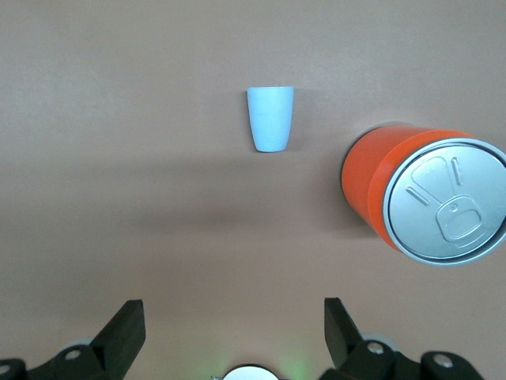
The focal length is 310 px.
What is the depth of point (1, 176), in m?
0.620
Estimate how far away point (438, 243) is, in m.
0.385
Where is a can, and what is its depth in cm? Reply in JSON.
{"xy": [428, 186], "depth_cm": 36.9}
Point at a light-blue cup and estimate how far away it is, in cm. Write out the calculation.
Pixel: (269, 103)
Endpoints: (270, 87), (270, 151)
Size in pixels = 151 - 87 = 64 px
Actual size: about 10.6 cm
Depth = focal length * actual size / size in pixels = 310 * 10.6 / 64 = 51.3 cm
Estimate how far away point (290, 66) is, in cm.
53.7
